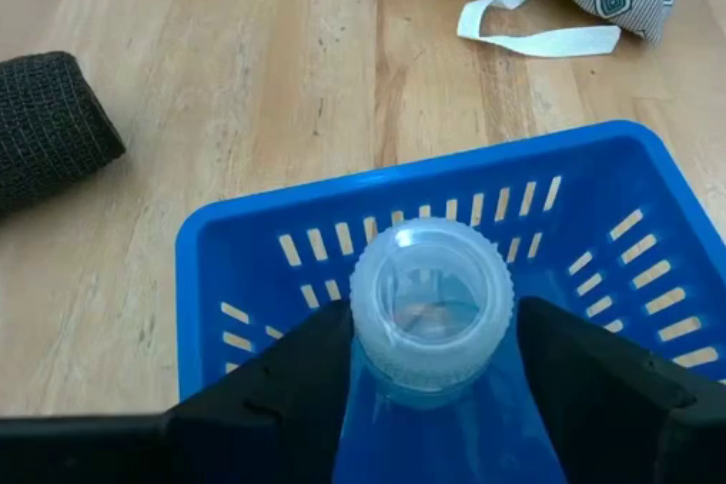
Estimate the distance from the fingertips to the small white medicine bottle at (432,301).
12 mm, roughly.
